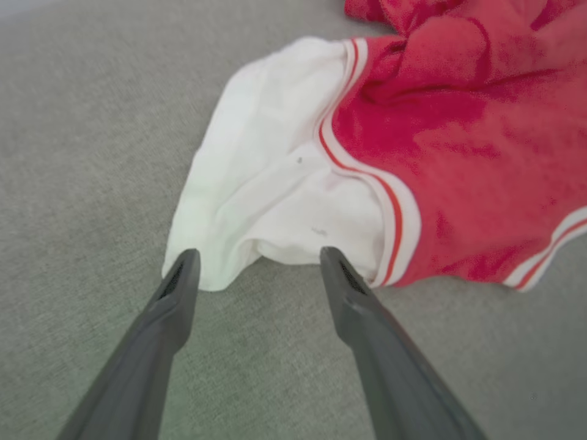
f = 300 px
Would you say the point at (504, 99) sits under 370 millimetres away from the camera?
[A] No
[B] Yes
B
Tell me the distance from the viewpoint to the point at (115, 245).
[A] 303 millimetres
[B] 146 millimetres
[C] 628 millimetres
[D] 70 millimetres
B
Give the depth of the point at (447, 252) relative to the camera.
[A] 162 millimetres
[B] 471 millimetres
[C] 276 millimetres
[D] 804 millimetres
A
What's the range from the camera to the point at (142, 118)?
[A] 43 millimetres
[B] 176 millimetres
[C] 354 millimetres
[D] 87 millimetres
B
So how far away from us is the point at (82, 283) in this picture?
[A] 214 millimetres
[B] 137 millimetres
B
Tell me how far into the scene the point at (305, 134) sits, measured from the camera.
[A] 77 millimetres
[B] 151 millimetres
B
What's the distance from my viewpoint to the point at (35, 288)?
[A] 133 millimetres
[B] 90 millimetres
A
How far do you reckon the point at (115, 245) is from the point at (82, 283)?
[A] 34 millimetres
[B] 23 millimetres
[C] 75 millimetres
[D] 51 millimetres
B
